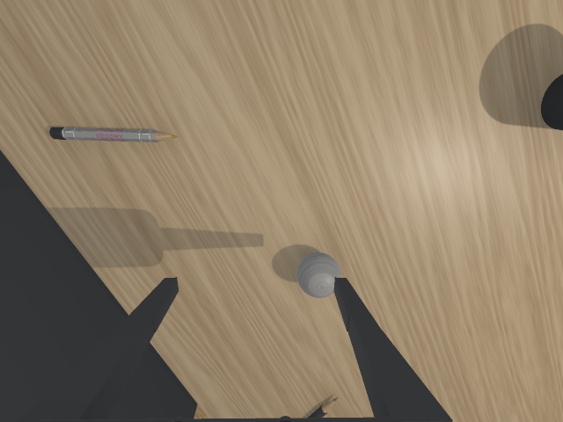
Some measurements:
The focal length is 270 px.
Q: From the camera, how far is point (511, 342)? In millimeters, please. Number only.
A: 301
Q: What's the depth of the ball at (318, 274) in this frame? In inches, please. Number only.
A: 8.9
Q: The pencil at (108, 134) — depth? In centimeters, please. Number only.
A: 21.2
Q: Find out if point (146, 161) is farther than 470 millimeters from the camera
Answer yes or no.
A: No
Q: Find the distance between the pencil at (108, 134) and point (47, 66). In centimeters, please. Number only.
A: 6.5
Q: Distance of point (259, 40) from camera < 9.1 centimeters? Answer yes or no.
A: No
